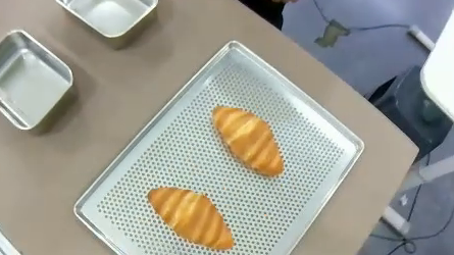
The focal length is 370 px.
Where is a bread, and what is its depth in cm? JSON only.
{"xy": [186, 210], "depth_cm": 52.6}
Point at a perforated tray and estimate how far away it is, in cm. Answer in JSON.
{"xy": [179, 151], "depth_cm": 59.4}
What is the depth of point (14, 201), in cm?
54.5
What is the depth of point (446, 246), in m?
1.54
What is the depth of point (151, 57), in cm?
62.9
